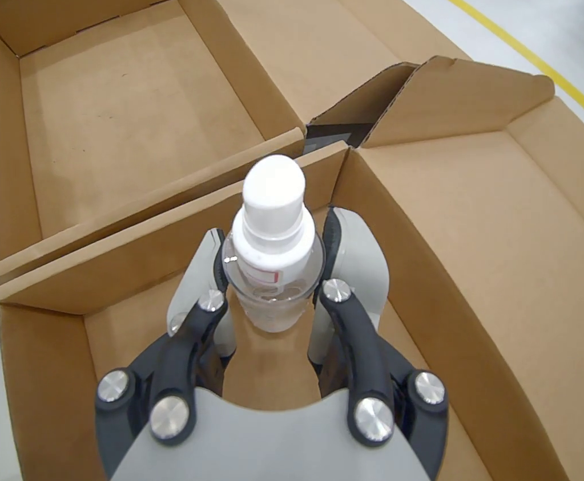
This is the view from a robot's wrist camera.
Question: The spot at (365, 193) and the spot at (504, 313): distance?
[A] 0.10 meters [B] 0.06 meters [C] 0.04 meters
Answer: [A] 0.10 meters

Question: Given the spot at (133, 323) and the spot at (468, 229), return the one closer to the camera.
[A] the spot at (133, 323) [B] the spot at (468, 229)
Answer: [B] the spot at (468, 229)

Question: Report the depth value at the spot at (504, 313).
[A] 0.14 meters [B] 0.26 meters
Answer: [A] 0.14 meters

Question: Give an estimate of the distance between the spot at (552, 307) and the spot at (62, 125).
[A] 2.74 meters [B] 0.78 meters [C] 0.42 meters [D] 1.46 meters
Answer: [C] 0.42 meters

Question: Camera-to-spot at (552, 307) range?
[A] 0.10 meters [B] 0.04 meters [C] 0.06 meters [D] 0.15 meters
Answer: [D] 0.15 meters

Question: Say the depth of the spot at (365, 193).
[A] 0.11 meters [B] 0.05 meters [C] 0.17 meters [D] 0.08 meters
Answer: [C] 0.17 meters

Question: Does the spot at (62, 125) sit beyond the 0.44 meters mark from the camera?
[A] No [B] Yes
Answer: [A] No

